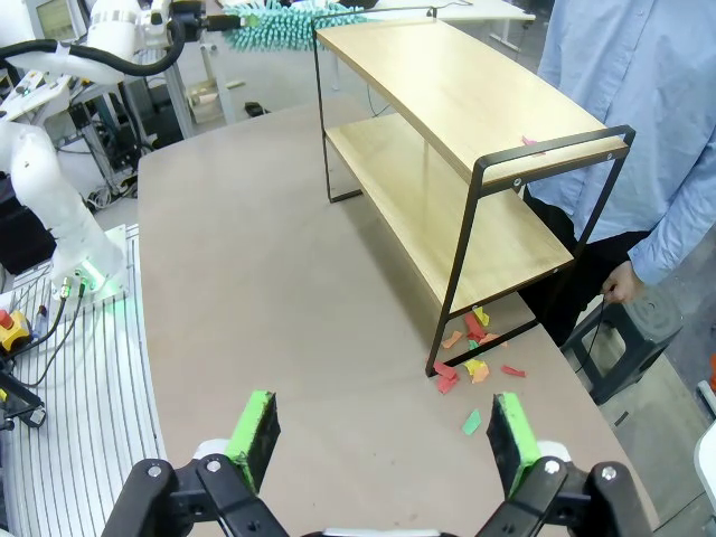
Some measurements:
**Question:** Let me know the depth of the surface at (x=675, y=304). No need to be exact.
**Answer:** It's roughly 115 centimeters from the lens.

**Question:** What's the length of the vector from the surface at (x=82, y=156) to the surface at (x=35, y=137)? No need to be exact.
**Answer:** About 181 centimeters, straight-line.

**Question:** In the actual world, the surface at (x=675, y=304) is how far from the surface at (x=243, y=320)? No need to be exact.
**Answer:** Close to 144 centimeters.

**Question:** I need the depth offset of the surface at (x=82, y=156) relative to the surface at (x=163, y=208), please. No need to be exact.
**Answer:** That's about 114 centimeters.

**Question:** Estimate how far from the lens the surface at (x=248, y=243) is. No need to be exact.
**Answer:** Estimated at 72 centimeters.

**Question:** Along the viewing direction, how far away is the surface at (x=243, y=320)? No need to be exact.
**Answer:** About 63 centimeters from the camera.

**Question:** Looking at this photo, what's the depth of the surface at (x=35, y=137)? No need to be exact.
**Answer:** The depth is 55 centimeters.

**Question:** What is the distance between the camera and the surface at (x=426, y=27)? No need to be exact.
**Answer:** I'd estimate 50 centimeters.

